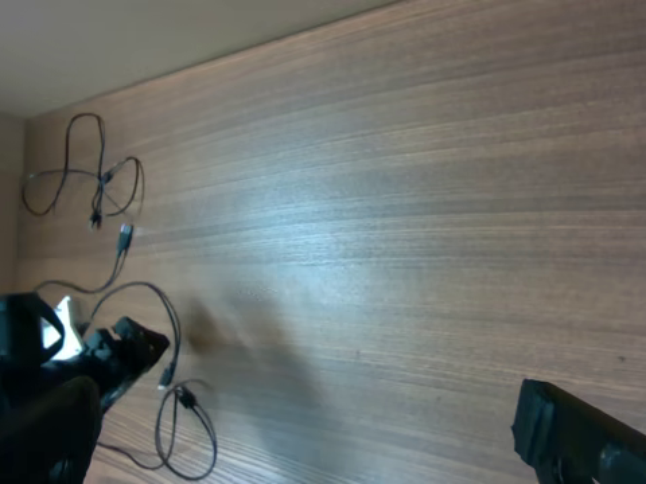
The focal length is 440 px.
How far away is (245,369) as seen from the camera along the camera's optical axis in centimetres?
53.6

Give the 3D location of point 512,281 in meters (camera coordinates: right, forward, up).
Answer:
(0.170, 0.395, -0.036)

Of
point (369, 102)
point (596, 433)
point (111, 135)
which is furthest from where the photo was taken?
point (111, 135)

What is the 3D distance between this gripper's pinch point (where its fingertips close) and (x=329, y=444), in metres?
0.422

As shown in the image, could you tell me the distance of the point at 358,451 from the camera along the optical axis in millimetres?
456

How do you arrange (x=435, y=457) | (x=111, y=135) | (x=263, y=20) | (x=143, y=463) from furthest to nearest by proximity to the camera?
(x=111, y=135)
(x=143, y=463)
(x=263, y=20)
(x=435, y=457)

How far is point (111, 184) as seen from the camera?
696 millimetres

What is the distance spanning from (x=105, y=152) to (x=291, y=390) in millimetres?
498

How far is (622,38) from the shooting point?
1.202ft

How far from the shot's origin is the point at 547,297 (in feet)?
1.249

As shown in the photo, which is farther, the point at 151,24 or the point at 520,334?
the point at 151,24

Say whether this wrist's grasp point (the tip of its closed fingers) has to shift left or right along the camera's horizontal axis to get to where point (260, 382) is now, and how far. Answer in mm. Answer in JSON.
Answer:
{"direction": "left", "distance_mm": 74}

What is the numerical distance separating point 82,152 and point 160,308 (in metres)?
0.332

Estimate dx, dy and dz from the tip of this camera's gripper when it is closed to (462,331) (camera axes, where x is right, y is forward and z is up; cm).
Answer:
(13.3, 31.9, -5.0)

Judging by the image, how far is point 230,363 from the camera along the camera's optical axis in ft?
1.800

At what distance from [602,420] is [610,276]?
34.2 centimetres

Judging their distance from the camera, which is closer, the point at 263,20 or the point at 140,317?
the point at 263,20

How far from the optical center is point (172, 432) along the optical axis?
0.590 metres

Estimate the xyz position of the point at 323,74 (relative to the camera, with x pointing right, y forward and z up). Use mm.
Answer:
(1, 509, 196)

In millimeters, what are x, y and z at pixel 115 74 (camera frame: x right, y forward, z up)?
(-316, 652, 254)

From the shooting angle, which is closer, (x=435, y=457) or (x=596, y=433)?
(x=596, y=433)

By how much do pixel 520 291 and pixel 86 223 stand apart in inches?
26.18

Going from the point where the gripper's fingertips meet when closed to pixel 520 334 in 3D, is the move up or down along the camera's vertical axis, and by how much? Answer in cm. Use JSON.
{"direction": "down", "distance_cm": 4.7}

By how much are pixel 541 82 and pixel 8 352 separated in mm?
520

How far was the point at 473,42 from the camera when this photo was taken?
427 mm

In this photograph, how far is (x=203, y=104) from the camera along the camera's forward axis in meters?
0.603

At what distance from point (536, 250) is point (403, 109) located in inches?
7.62
